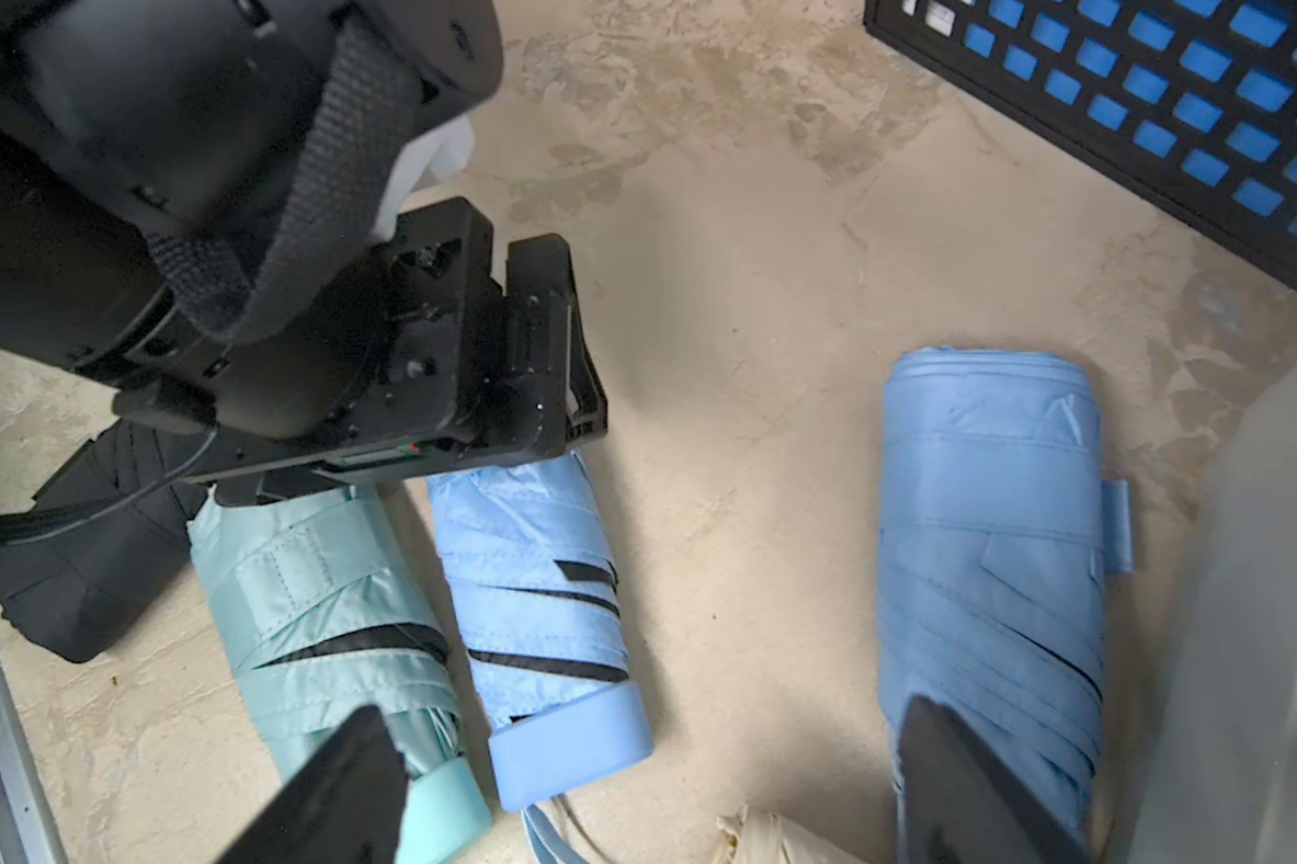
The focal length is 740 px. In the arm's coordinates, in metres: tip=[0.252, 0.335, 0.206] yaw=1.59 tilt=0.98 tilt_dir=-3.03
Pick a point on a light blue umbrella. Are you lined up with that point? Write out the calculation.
Light blue umbrella: pixel (530, 590)
Spot straight below the gripper: (721, 767)
Error right in the picture ~ -0.064 m
Error up in the picture ~ 0.050 m
Picture right, in the arm's axes = (cos(yaw), sin(yaw)) = (cos(1.59), sin(1.59)) = (-0.019, 1.000)
Picture up, in the arm's axes = (-sin(yaw), cos(yaw)) = (-1.000, -0.019)
Move = error right * picture right + error up * picture up = -0.064 * (-0.019, 1.000) + 0.050 * (-1.000, -0.019) = (-0.049, -0.065) m
Target = tip + move = (0.252, 0.335) + (-0.049, -0.065) = (0.203, 0.270) m
Length of the move = sqrt((-0.049)**2 + (-0.065)**2) = 0.081 m
Lined up (within 0.02 m)? 0.081 >= 0.02, so no
